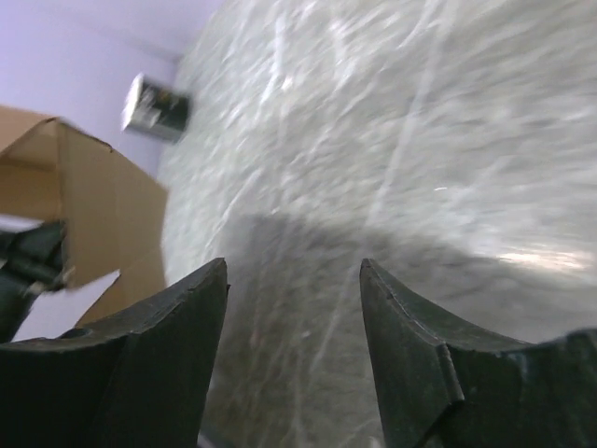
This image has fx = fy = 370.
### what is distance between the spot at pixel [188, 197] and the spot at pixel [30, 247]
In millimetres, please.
283 mm

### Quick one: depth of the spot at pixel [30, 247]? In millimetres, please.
374 mm

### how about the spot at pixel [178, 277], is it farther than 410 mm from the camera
yes

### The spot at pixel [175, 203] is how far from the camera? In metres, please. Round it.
0.69 m

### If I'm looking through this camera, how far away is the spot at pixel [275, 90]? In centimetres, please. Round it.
47 cm

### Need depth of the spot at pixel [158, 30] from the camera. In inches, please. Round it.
33 in

